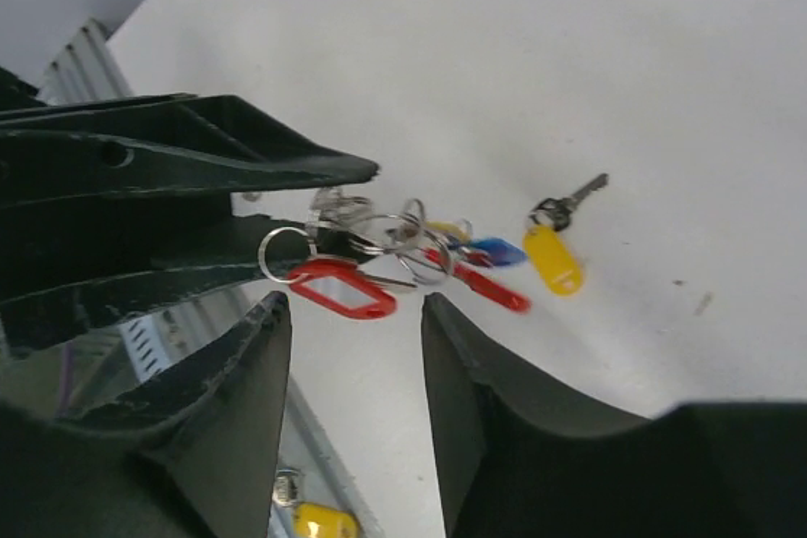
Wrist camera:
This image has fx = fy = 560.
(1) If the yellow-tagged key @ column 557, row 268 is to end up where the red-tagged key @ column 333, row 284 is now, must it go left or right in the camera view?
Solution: left
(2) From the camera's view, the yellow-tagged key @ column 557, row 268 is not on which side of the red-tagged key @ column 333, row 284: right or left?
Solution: left
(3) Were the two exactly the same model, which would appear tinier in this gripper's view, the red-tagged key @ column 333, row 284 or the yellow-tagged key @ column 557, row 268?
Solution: the yellow-tagged key
